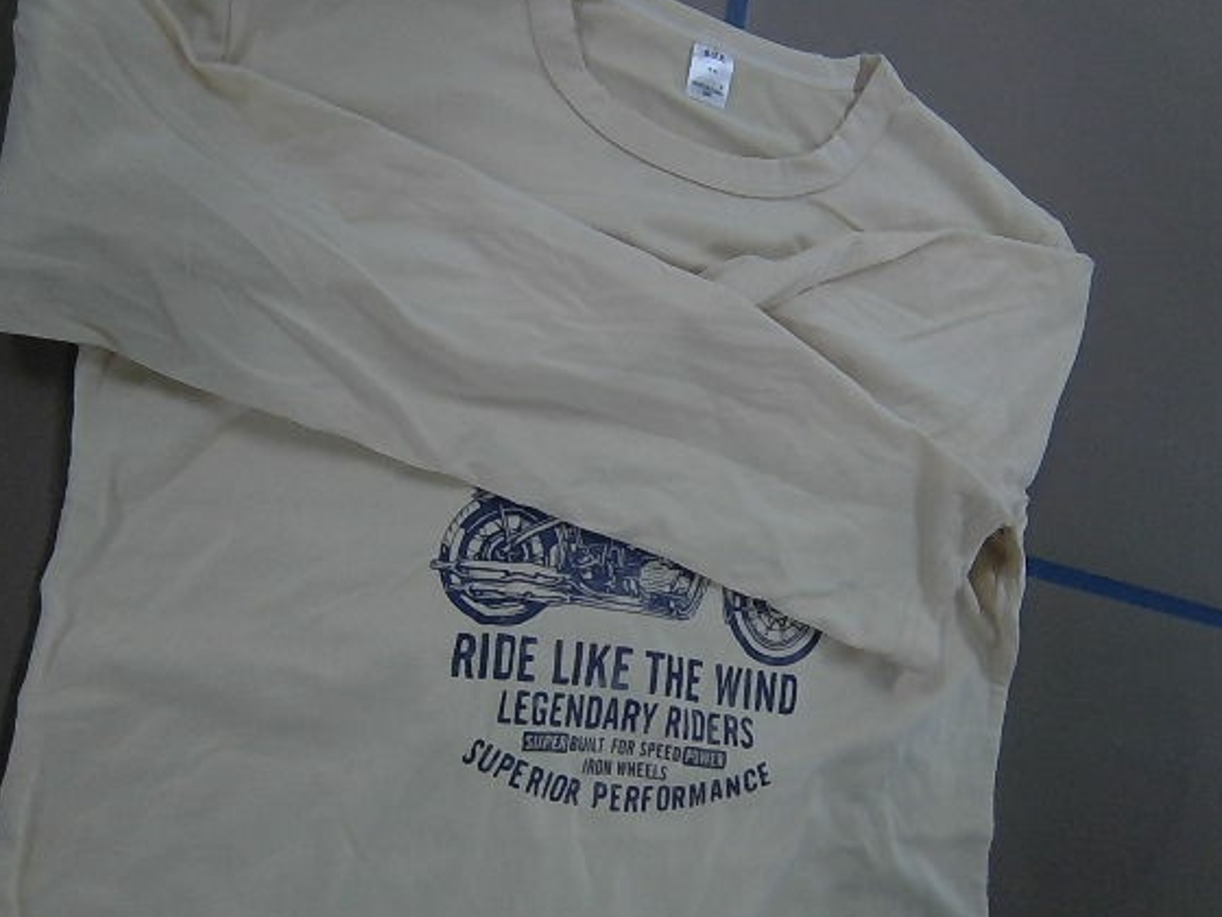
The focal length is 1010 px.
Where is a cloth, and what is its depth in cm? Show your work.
Location: (535, 577)
Edges: (71, 467), (1026, 496)
Size in pixels = √((1026 - 71)² + (496 - 467)²) = 955 px
Physical size ≈ 40.2 cm
Depth = focal length × physical size / size in pixels = 1010 × 40.2 / 955 = 42.5 cm
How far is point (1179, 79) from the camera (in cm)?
59.5
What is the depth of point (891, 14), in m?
0.508
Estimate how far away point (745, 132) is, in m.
0.462
